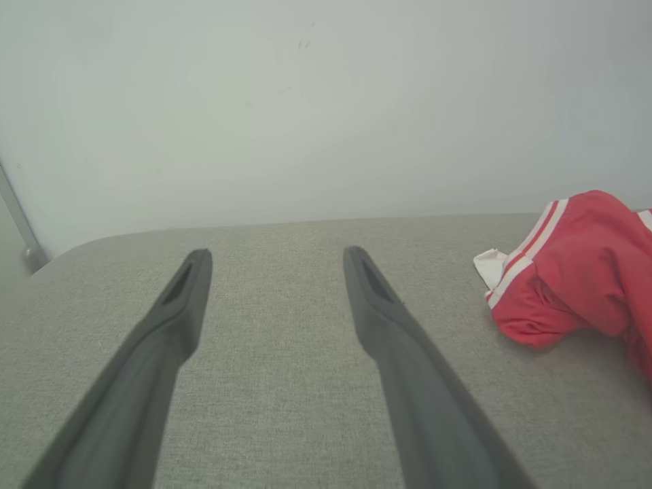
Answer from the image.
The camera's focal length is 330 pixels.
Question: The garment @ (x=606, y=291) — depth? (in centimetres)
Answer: 22.9cm.

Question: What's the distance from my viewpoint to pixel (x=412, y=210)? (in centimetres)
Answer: 71.6cm.

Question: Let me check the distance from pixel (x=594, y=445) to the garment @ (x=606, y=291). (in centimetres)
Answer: 9.6cm.

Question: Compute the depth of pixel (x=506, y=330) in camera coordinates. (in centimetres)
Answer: 27.2cm.

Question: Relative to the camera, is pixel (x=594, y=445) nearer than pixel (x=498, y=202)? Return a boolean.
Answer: True

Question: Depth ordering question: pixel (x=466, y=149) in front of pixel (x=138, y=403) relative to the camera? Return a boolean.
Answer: False

